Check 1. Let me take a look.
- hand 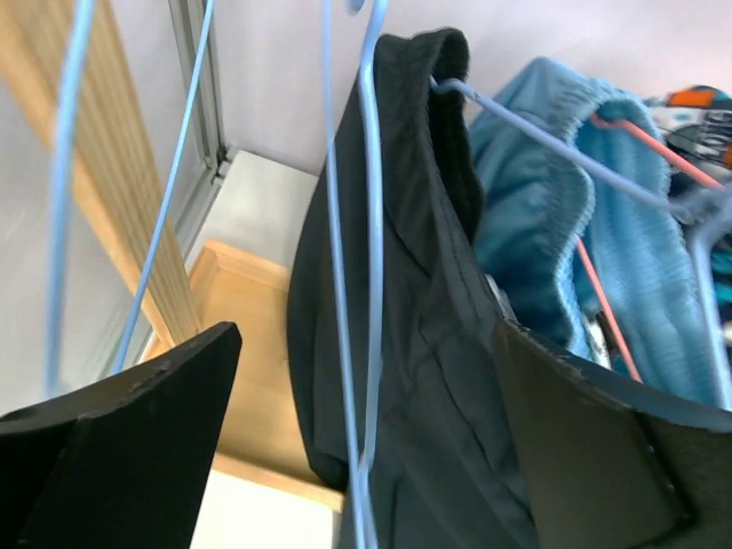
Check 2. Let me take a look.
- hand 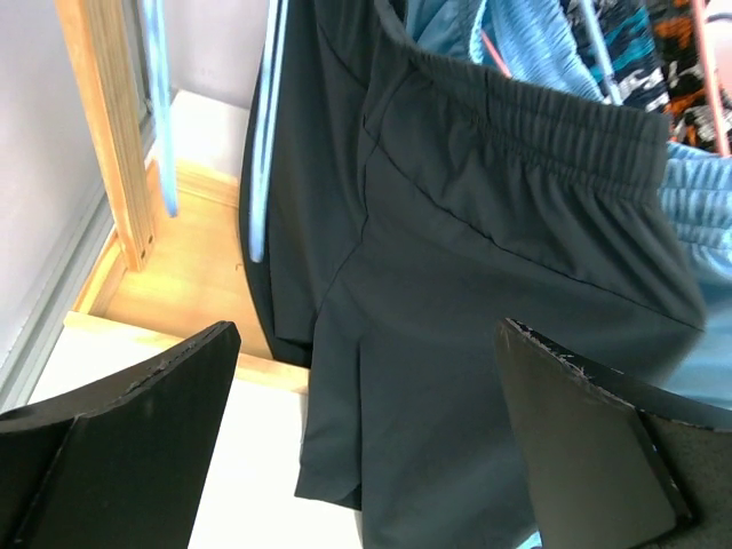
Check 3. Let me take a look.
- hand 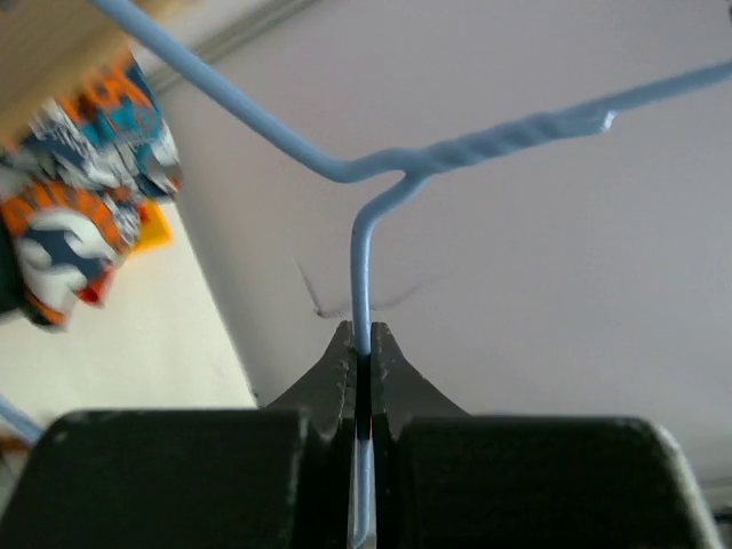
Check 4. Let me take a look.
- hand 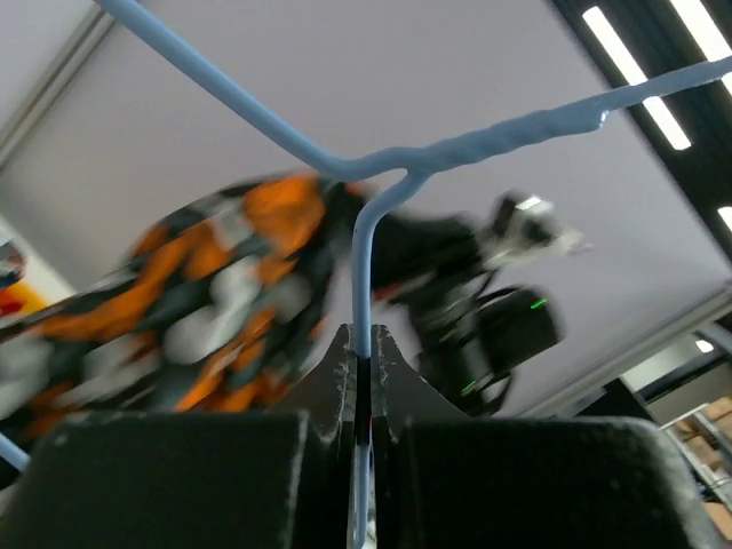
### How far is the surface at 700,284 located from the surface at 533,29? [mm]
509

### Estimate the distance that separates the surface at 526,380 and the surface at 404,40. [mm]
641

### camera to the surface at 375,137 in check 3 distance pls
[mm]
791

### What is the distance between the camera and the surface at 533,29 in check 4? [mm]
671

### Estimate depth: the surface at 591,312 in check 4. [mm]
799

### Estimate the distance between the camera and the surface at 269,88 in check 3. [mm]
828

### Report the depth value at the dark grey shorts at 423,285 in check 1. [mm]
296

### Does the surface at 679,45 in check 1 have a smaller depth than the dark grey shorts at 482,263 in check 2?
no

